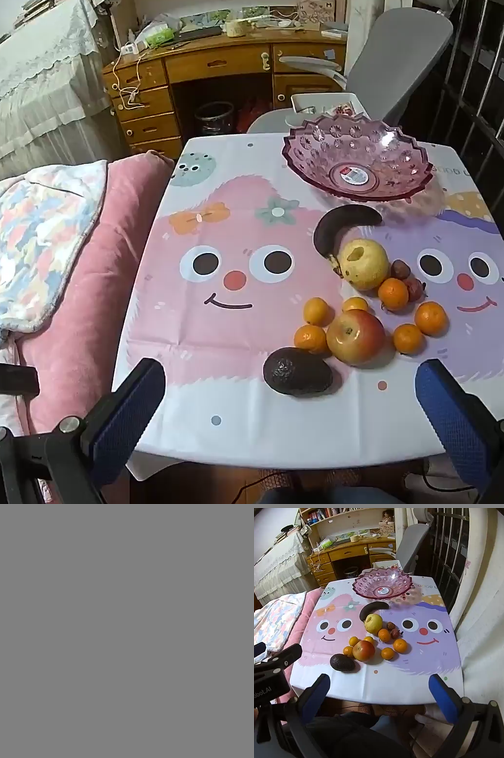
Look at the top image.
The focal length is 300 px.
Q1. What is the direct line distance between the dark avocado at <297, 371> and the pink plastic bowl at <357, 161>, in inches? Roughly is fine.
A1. 18 in.

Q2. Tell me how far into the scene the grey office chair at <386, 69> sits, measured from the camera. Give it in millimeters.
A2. 704 mm.

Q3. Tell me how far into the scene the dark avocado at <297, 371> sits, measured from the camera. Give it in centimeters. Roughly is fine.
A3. 32 cm.

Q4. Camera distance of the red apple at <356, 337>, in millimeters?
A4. 330 mm.

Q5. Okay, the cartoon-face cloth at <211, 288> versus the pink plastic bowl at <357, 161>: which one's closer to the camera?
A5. The cartoon-face cloth.

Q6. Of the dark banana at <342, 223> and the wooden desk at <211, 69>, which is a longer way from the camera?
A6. The wooden desk.

